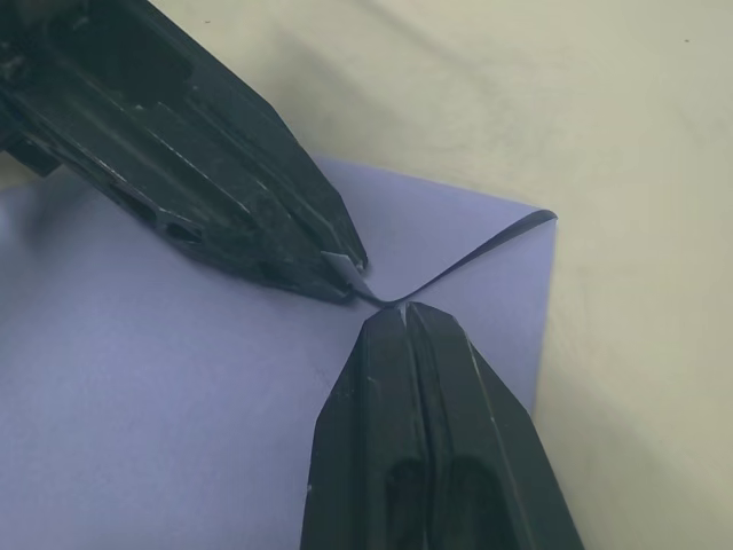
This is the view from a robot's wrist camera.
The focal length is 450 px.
sensor-to-pixel (245, 458) distance (centimeters) = 9
pixel (21, 146) distance from lens (centimeters) = 10
depth reading for pixel (217, 277) (centimeters) = 10
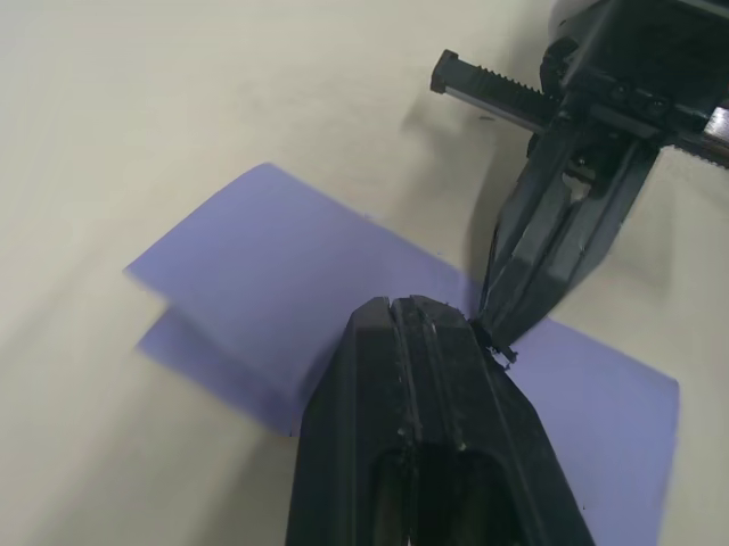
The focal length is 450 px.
sensor-to-pixel (512, 199) distance (centimeters) = 11
pixel (622, 471) distance from lens (centimeters) = 9
depth reading for pixel (245, 107) (centimeters) = 16
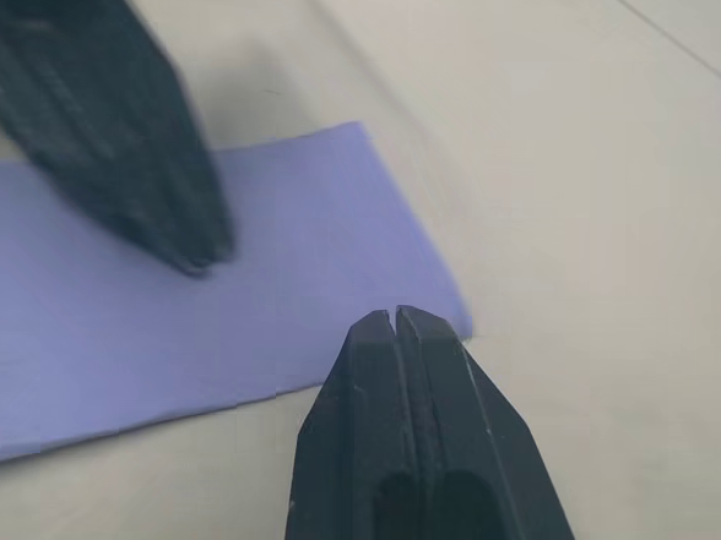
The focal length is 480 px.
sensor-to-pixel (521, 445) distance (centimeters) = 6
pixel (164, 187) distance from lens (centimeters) = 10
depth reading for pixel (391, 189) (centimeters) = 13
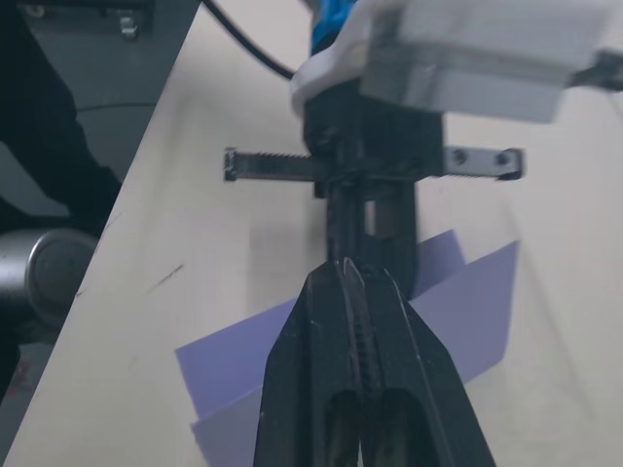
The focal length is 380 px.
sensor-to-pixel (63, 247) distance (centimeters) = 32
pixel (176, 141) distance from lens (centimeters) = 24
depth reading for pixel (564, 411) (centimeters) = 19
